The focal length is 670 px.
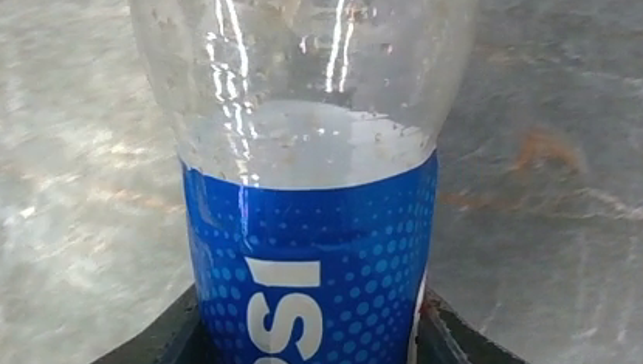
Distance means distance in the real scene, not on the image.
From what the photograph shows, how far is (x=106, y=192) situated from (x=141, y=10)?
0.055m

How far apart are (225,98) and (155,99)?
0.104 m

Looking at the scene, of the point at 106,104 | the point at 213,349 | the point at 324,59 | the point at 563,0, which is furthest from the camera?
the point at 106,104

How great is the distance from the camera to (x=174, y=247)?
0.199m

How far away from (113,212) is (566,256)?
131 mm

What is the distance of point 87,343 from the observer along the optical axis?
0.210 meters

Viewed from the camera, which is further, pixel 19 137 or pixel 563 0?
pixel 19 137

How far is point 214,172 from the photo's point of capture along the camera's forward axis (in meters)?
0.095

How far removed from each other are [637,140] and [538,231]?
1.37 inches

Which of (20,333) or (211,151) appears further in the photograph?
(20,333)

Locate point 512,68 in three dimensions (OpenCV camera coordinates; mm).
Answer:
(50, -29, 177)

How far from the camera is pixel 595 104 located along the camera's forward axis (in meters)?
0.176

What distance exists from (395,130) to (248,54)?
0.023m

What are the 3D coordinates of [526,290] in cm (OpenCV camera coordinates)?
(5.8, 3.1, 18.8)

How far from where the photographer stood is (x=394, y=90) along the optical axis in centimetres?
9.5

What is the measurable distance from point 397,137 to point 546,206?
0.331 feet

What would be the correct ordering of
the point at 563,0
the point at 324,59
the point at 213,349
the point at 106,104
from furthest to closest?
1. the point at 106,104
2. the point at 563,0
3. the point at 213,349
4. the point at 324,59

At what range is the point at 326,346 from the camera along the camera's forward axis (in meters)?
0.103

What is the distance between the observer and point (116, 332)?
20.8 cm

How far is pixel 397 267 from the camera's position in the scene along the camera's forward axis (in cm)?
10.6

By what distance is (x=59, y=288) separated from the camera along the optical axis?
0.208 meters

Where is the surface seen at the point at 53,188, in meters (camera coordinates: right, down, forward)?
(-0.081, 0.002, 0.201)

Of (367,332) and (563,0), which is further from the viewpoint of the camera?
(563,0)
